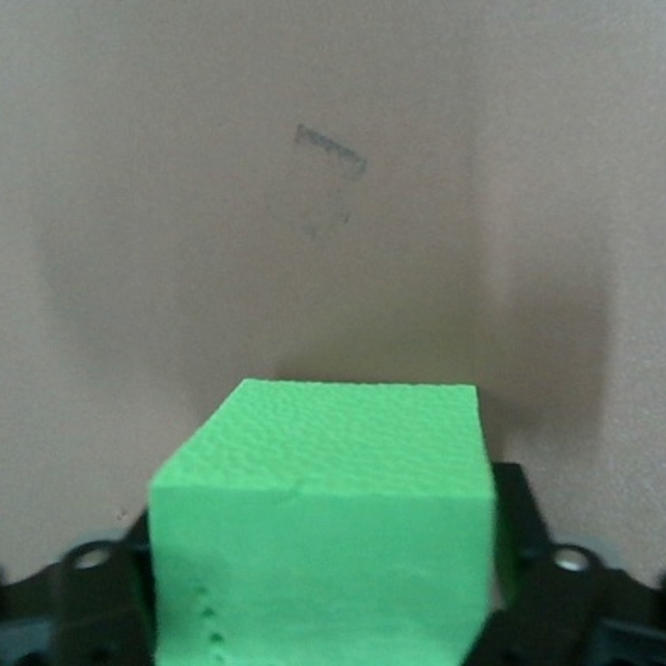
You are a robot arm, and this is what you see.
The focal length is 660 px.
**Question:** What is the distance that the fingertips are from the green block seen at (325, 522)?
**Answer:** I'd put it at 6.0 centimetres.

